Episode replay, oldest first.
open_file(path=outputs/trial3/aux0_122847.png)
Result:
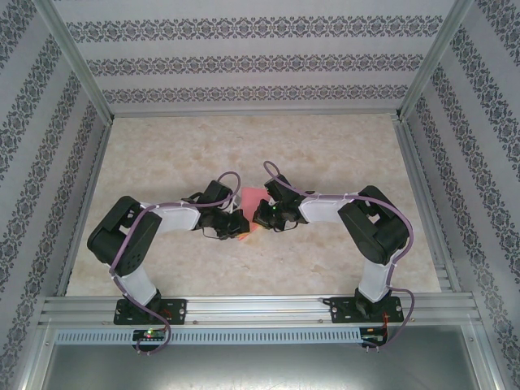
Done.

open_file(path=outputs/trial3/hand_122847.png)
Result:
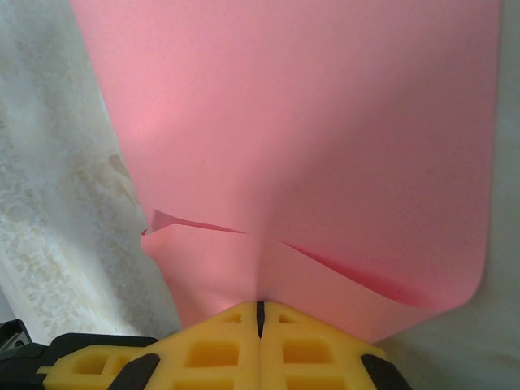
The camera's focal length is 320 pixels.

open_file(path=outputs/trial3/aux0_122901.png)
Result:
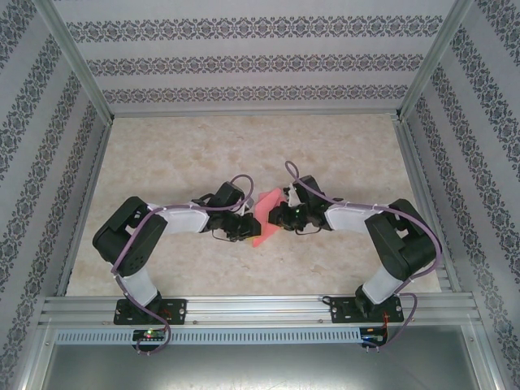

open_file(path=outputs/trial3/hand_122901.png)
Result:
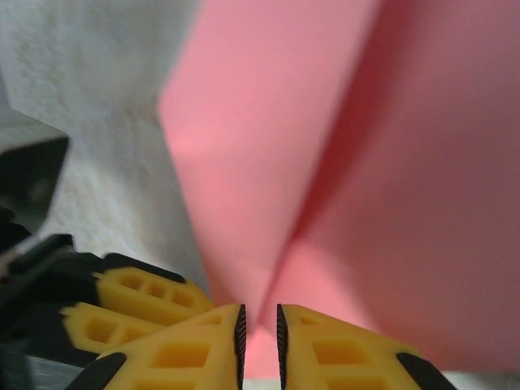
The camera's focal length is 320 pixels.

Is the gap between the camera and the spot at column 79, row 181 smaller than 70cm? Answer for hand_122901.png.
Yes.
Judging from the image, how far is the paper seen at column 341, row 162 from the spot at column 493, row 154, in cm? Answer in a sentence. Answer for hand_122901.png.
The distance from the paper seen at column 341, row 162 to the spot at column 493, row 154 is 3.8cm.
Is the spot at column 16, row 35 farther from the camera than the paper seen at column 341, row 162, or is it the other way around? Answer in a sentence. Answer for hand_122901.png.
Looking at the spot at column 16, row 35 and the paper seen at column 341, row 162, the one further back is the spot at column 16, row 35.
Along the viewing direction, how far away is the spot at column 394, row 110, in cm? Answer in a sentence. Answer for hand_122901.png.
The camera is separated from the spot at column 394, row 110 by 8.2cm.
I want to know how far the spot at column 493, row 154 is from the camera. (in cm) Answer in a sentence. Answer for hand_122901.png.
The z-distance from the camera to the spot at column 493, row 154 is 6.9cm.
